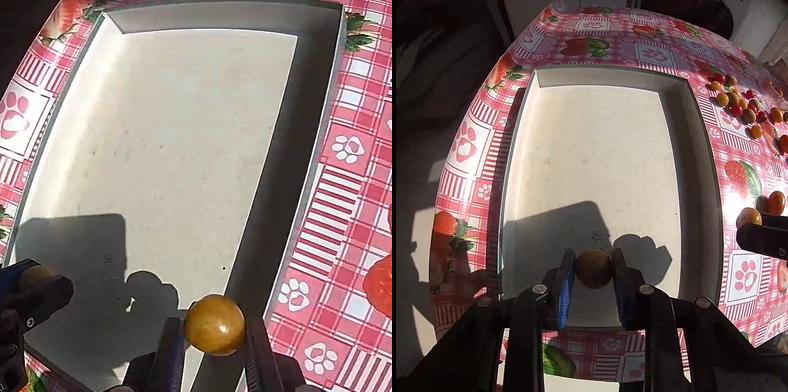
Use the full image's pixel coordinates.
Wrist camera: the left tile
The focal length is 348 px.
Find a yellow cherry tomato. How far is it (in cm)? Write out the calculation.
Position in the image: (213, 324)
Edge pixels: (185, 321), (246, 328)
Size in pixels = √((246 − 185)² + (328 − 321)²) = 61 px
Real size ≈ 2.0 cm
Distance from the camera = focal length × real size ÷ size in pixels = 348 × 2.0 ÷ 61 = 11.4 cm
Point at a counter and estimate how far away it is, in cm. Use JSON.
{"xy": [390, 150], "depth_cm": 18.8}
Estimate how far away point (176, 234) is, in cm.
23.0
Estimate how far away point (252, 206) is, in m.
0.213
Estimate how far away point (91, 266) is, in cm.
25.4
